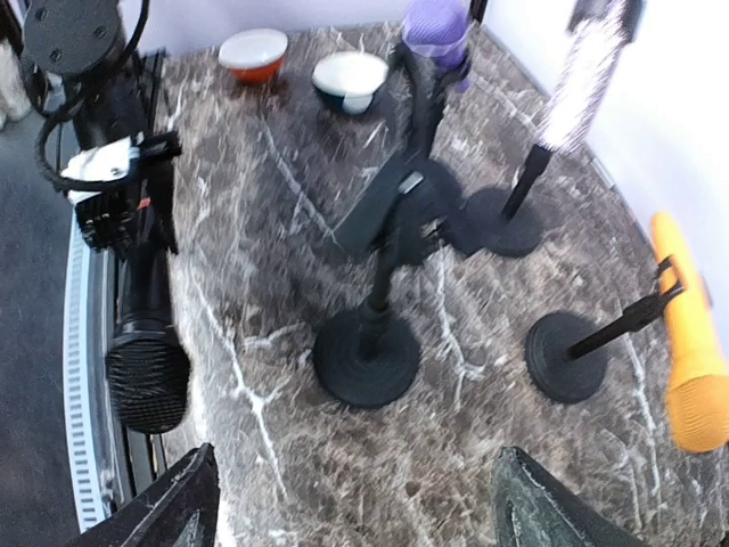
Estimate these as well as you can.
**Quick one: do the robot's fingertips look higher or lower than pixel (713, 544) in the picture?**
The robot's fingertips are higher in the picture.

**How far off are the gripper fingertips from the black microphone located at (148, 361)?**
0.132 m away.

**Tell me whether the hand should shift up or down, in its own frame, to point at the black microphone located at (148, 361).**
It's down.

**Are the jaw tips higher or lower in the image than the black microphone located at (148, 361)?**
The jaw tips are lower in the image.

